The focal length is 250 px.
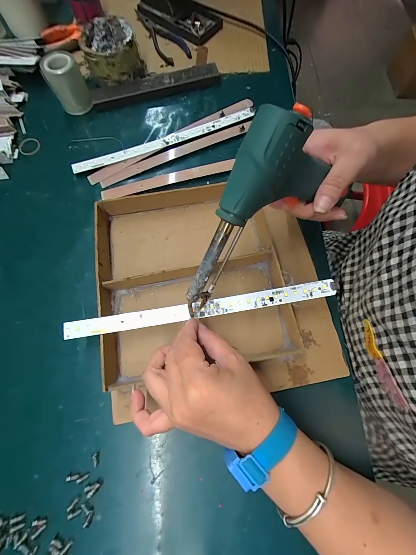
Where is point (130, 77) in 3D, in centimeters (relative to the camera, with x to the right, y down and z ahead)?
(-12.9, -33.4, 42.2)

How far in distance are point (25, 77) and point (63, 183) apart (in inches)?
9.97

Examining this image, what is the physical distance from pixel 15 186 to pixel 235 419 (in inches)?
16.83

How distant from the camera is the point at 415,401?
0.588 feet

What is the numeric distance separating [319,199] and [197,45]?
43.2 centimetres

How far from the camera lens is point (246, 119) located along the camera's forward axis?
0.39m

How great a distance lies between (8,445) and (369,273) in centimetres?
40.2

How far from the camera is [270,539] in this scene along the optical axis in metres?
0.23

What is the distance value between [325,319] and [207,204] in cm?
21.1

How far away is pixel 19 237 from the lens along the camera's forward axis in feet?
1.13

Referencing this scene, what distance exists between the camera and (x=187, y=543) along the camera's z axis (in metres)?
0.23

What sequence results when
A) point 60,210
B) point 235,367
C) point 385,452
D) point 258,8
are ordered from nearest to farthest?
1. point 235,367
2. point 385,452
3. point 60,210
4. point 258,8

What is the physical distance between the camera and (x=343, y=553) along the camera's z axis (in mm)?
180

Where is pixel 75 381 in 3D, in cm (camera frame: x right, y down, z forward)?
(-14.8, 11.6, 28.3)

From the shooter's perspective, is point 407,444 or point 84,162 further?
point 84,162

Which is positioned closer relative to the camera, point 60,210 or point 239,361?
point 239,361

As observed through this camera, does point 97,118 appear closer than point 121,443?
No

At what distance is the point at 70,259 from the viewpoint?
33.3 cm

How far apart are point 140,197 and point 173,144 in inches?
4.84

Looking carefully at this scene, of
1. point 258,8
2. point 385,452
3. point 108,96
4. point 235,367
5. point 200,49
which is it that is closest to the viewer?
point 235,367

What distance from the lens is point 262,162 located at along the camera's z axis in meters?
0.18

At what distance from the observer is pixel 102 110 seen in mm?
415

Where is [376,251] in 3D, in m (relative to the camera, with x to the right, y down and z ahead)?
(0.153, -0.023, 0.230)
